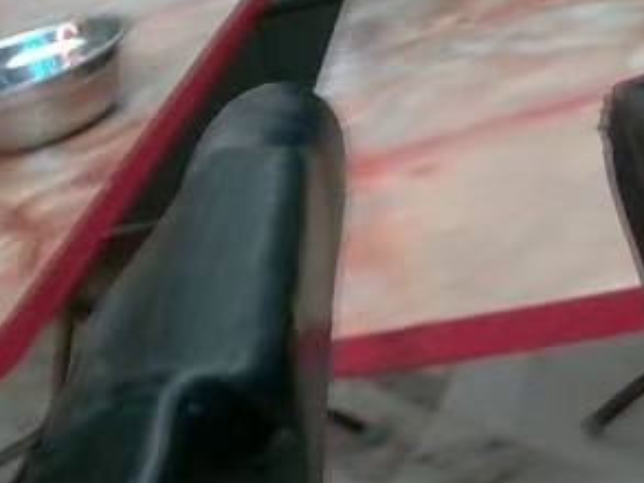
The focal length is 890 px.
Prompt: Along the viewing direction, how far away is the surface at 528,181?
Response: Roughly 33.4 cm from the viewpoint.

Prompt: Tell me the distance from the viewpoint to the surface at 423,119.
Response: Maybe 41.9 cm.

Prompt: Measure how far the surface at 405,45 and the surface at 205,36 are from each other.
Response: I get 20.0 cm.

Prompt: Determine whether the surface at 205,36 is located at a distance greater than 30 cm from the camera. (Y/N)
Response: Y

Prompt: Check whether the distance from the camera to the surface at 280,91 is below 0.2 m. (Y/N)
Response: Y

